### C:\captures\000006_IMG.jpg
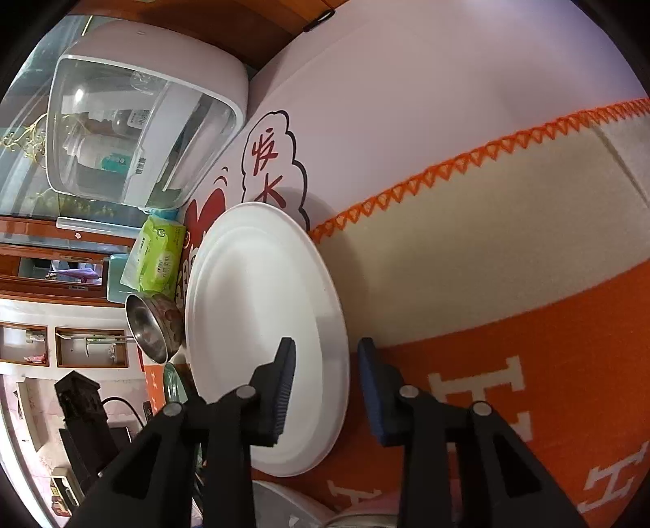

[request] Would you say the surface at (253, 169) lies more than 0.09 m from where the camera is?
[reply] yes
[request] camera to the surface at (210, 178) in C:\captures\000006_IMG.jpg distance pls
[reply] Seen from the camera, the surface at (210, 178) in C:\captures\000006_IMG.jpg lies at a depth of 0.296 m.
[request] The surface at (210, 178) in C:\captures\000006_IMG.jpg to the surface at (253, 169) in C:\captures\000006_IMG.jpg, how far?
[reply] The surface at (253, 169) in C:\captures\000006_IMG.jpg lies at a distance from the surface at (210, 178) in C:\captures\000006_IMG.jpg of about 0.118 m.
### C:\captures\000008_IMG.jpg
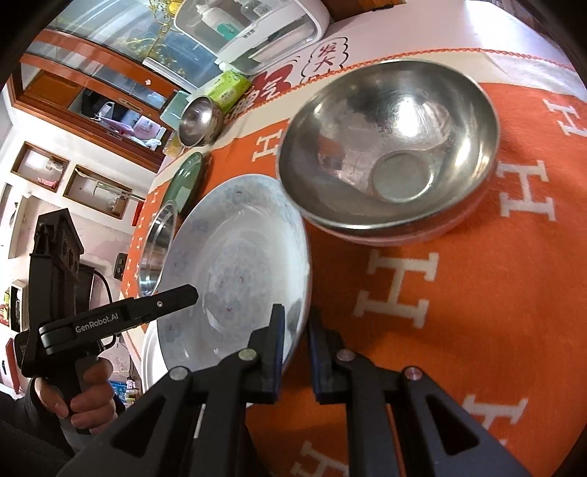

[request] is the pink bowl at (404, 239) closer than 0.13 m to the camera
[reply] yes
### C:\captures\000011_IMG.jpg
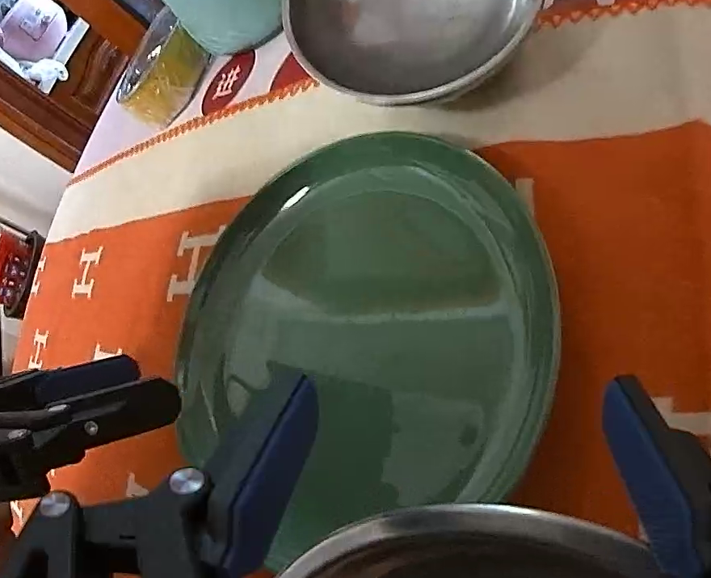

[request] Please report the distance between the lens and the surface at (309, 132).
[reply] The distance between the lens and the surface at (309, 132) is 0.260 m.
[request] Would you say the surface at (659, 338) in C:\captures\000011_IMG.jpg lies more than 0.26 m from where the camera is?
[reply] no
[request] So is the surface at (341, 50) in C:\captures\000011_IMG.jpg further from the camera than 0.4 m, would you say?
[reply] no
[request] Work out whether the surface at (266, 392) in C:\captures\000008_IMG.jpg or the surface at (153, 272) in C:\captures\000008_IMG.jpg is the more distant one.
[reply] Comparing the surface at (153, 272) in C:\captures\000008_IMG.jpg and the surface at (266, 392) in C:\captures\000008_IMG.jpg, the more distant object is the surface at (153, 272) in C:\captures\000008_IMG.jpg.
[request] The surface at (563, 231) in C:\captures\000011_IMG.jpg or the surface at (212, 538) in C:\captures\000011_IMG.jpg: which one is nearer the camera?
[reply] For the surface at (563, 231) in C:\captures\000011_IMG.jpg versus the surface at (212, 538) in C:\captures\000011_IMG.jpg, closer to the camera is the surface at (212, 538) in C:\captures\000011_IMG.jpg.
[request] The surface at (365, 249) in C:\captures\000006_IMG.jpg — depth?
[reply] The distance between the lens and the surface at (365, 249) in C:\captures\000006_IMG.jpg is 0.134 m.
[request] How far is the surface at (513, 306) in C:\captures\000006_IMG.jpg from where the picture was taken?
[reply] Looking through the camera, the surface at (513, 306) in C:\captures\000006_IMG.jpg is about 0.083 m away.
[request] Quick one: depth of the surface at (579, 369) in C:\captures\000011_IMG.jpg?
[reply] The camera's distance to the surface at (579, 369) in C:\captures\000011_IMG.jpg comes out to 0.141 m.
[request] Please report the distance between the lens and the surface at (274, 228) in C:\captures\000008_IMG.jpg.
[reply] The depth of the surface at (274, 228) in C:\captures\000008_IMG.jpg is 0.154 m.
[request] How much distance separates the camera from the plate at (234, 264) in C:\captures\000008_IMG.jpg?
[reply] The camera is separated from the plate at (234, 264) in C:\captures\000008_IMG.jpg by 0.173 m.
